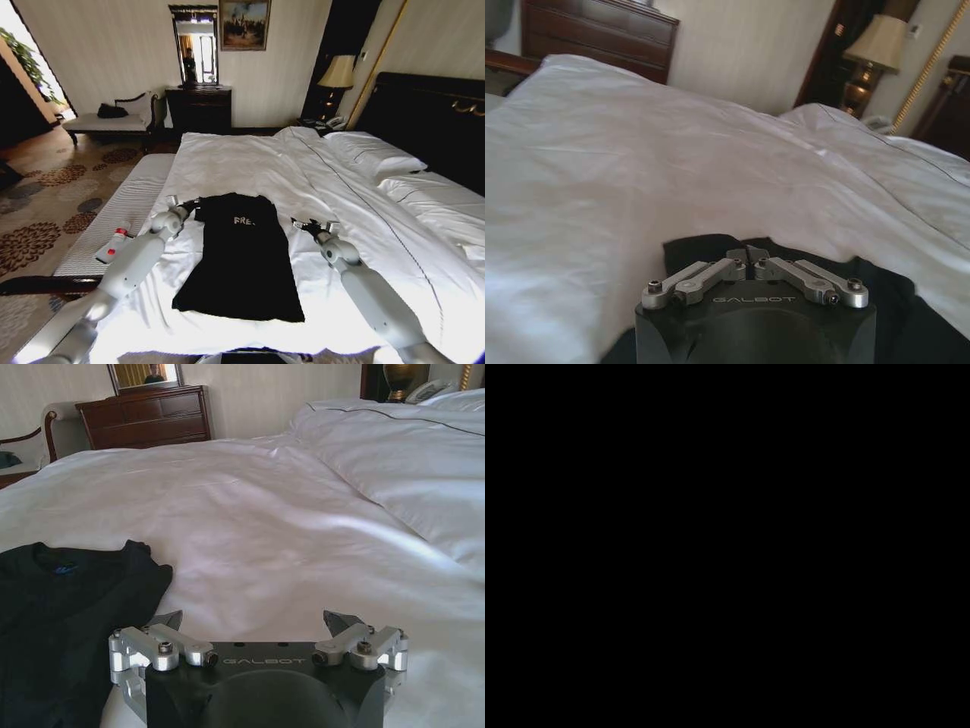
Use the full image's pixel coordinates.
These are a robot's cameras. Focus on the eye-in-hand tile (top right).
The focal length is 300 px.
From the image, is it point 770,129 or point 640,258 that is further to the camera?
point 770,129

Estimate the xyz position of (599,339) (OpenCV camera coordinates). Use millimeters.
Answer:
(-116, 137, 267)

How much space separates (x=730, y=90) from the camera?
10.928 ft

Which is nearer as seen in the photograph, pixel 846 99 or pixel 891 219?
pixel 891 219

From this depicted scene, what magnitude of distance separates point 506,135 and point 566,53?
2.273 metres

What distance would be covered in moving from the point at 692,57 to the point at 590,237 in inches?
120.26

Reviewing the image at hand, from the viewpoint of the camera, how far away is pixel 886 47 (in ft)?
6.706

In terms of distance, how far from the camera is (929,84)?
1995 mm

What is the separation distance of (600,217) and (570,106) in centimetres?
47.0

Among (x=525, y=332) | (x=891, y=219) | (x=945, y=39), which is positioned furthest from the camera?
(x=945, y=39)

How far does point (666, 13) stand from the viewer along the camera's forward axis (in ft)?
9.257

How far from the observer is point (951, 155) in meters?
1.622

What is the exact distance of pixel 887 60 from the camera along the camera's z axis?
81.13 inches

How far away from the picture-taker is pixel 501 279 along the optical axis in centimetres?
28.5

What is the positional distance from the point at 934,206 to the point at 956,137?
1.274 metres

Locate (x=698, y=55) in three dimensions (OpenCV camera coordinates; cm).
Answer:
(-31.1, -135.4, 307.9)

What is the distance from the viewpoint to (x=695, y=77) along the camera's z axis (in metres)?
3.174
